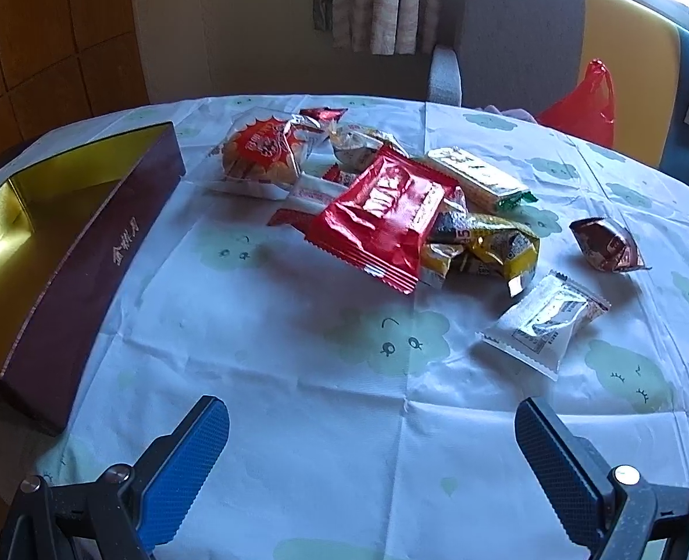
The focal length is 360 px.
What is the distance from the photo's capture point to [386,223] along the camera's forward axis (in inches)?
7.49

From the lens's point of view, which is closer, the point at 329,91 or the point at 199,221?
the point at 199,221

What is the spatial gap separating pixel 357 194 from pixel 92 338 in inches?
7.33

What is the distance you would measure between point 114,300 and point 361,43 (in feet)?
3.434

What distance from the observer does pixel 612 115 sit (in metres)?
0.517

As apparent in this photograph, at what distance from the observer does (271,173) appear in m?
0.259

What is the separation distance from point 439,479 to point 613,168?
0.446m

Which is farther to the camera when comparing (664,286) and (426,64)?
(426,64)

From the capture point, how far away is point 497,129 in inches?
15.55

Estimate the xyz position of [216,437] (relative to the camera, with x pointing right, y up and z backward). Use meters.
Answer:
(-0.042, -0.050, -0.102)

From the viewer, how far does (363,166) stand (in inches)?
11.64

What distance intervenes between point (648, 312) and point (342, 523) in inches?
9.83

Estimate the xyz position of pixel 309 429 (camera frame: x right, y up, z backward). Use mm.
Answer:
(-17, -67, -151)

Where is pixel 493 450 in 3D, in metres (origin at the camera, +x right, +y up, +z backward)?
(0.067, -0.078, -0.140)

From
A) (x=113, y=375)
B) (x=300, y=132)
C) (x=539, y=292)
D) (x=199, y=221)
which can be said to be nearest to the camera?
(x=113, y=375)

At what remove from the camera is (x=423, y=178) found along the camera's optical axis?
0.761 ft

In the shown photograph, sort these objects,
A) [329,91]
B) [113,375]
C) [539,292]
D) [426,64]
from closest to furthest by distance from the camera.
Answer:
[113,375]
[539,292]
[426,64]
[329,91]

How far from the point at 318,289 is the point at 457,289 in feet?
0.278

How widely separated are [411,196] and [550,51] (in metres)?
0.990

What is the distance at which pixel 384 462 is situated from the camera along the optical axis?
140mm

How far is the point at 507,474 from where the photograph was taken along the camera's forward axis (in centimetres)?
13.1

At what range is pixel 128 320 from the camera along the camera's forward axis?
194 mm

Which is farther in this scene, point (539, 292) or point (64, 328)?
point (539, 292)
